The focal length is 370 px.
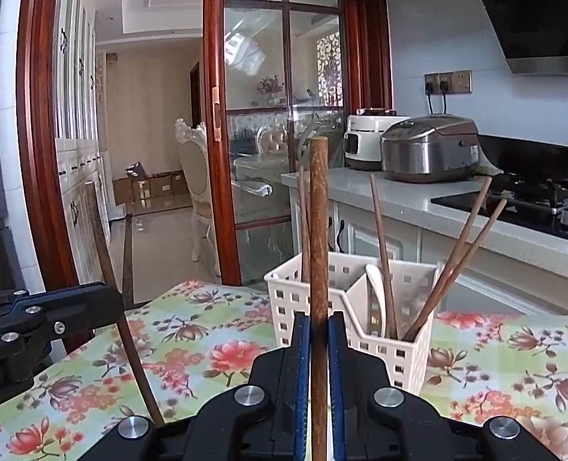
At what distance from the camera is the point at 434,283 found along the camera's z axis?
313mm

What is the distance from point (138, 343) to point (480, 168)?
108.6 cm

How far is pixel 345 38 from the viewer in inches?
58.35

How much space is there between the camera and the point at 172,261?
9.754 feet

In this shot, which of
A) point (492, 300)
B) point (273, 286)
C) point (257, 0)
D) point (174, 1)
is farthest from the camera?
point (174, 1)

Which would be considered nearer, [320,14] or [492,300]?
[492,300]

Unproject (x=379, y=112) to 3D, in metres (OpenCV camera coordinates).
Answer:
(0.360, -0.453, 1.333)

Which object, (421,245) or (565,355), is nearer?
(565,355)

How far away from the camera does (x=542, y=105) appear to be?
88.3 cm

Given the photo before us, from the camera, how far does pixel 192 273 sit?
2714mm

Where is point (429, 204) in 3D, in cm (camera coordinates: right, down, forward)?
(32.6, -6.0, 78.8)

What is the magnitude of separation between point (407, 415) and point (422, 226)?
0.722 meters

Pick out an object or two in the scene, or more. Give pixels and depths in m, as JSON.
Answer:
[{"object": "white utensil", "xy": [379, 303], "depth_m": 0.333}]

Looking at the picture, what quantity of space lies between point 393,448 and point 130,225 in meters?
4.489

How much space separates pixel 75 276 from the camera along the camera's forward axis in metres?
1.323

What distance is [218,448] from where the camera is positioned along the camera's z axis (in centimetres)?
6.3

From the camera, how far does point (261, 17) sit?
55.01 inches

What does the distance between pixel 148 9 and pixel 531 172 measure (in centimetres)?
439.1
